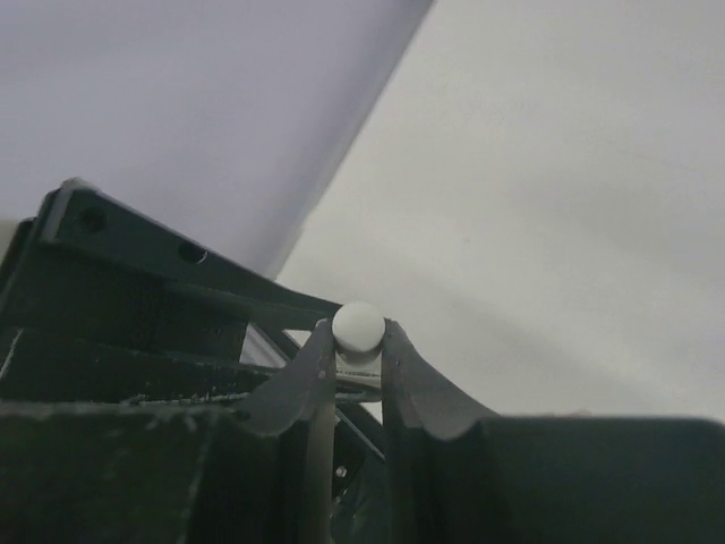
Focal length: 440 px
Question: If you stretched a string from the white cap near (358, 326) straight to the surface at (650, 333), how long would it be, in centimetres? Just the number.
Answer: 43.5

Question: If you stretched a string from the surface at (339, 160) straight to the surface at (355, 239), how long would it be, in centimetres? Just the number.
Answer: 20.2

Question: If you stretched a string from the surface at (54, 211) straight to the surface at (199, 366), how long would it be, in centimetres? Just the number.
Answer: 6.7

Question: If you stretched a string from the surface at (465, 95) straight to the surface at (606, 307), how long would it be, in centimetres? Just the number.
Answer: 37.1

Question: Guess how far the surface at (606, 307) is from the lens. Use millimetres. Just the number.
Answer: 477

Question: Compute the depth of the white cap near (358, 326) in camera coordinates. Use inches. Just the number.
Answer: 5.2

